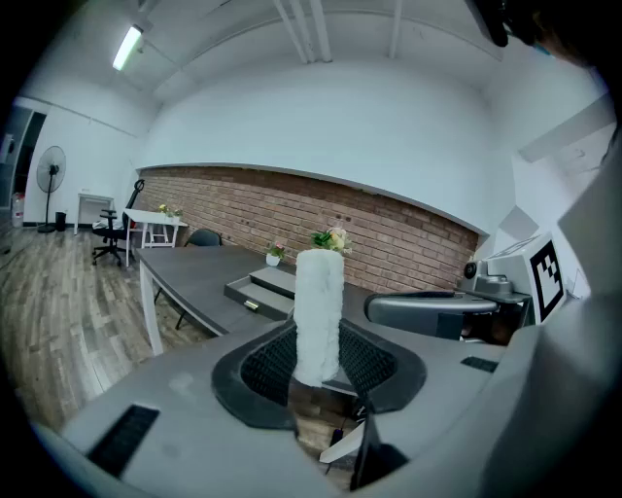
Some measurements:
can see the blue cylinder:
No.
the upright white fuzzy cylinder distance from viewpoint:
87 mm.
